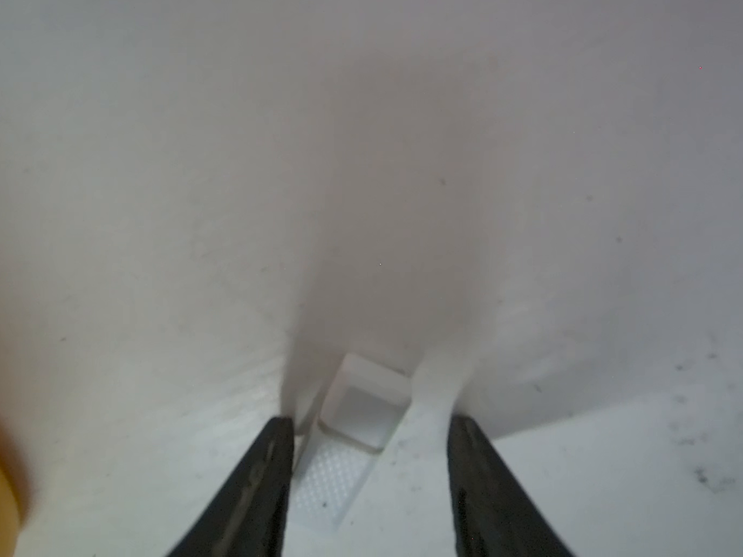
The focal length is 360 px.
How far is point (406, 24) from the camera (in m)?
0.065
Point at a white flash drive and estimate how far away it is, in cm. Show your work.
Location: (328, 476)
Endpoints: (309, 428), (374, 460)
Apparent span = √((374 − 309)² + (460 − 428)²) = 72 px
True span ≈ 1.8 cm
Distance from the camera = focal length × true span ÷ apparent span = 360 × 1.8 ÷ 72 = 9.0 cm
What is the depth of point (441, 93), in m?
0.069
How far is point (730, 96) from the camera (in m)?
0.066
